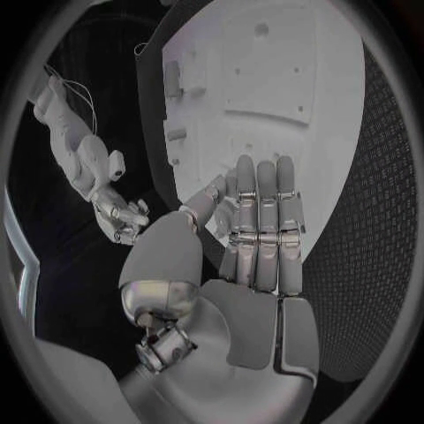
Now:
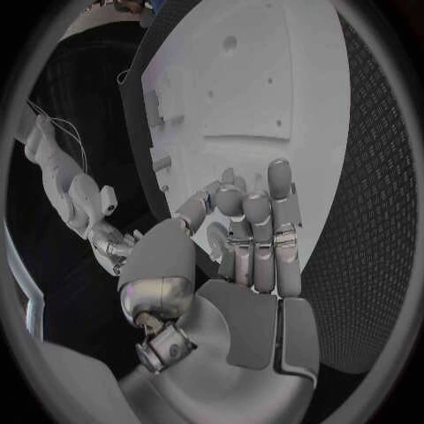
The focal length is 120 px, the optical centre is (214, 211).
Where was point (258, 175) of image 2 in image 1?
[276, 154]
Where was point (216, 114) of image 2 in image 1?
[241, 91]
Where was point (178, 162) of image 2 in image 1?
[194, 135]
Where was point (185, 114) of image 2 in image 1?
[207, 88]
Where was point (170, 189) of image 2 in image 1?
[180, 163]
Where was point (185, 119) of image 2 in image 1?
[206, 93]
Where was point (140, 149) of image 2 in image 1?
[151, 123]
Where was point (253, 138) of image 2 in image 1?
[274, 118]
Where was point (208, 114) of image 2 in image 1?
[232, 90]
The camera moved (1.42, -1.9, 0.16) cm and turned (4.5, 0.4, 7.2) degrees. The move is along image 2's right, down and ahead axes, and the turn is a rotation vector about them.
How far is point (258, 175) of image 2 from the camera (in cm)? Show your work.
Same point in image 1: (276, 154)
Lens distortion: too large to triangulate
Depth by eye ≈ 12.3 cm
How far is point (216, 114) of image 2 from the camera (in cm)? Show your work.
Same point in image 1: (241, 91)
Lens distortion: too large to triangulate
Depth by eye ≈ 11.9 cm
